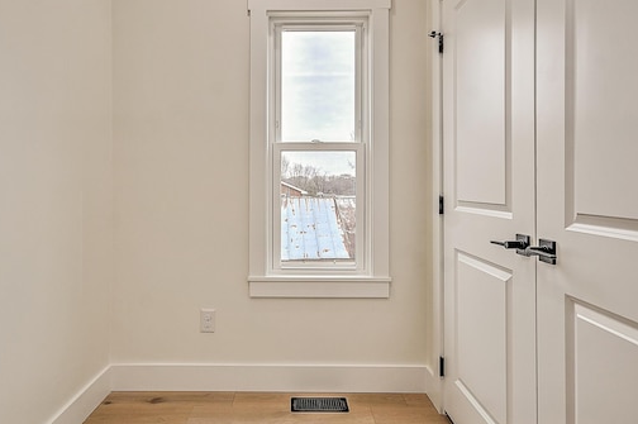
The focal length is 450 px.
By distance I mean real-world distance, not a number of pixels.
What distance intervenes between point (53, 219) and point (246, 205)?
3.12ft

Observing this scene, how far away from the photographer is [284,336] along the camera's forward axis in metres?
2.52

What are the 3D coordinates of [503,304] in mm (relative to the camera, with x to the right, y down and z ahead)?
(652, 327, 1662)

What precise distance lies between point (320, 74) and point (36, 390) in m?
2.04

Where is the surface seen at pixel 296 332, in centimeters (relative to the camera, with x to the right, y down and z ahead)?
(-13, 66, 252)

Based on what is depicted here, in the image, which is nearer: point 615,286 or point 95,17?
point 615,286

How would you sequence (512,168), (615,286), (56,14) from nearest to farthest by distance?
1. (615,286)
2. (512,168)
3. (56,14)

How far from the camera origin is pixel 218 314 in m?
2.50

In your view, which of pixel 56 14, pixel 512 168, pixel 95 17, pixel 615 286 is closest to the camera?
pixel 615 286

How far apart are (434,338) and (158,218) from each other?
1.61 m

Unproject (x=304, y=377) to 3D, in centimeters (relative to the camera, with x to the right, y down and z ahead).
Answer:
(-8, 90, 251)

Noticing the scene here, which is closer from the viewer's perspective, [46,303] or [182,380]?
[46,303]

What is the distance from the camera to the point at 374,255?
252 centimetres

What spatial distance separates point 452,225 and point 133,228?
66.1 inches

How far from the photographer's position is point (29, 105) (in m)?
1.68

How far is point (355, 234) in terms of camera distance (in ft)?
8.58

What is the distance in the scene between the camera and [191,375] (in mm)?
2488

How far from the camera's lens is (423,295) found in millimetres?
2553

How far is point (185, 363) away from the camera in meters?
2.49

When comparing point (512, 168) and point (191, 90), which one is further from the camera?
point (191, 90)

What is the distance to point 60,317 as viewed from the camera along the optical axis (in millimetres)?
1930

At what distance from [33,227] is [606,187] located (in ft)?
6.24

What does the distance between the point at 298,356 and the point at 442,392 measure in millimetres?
762
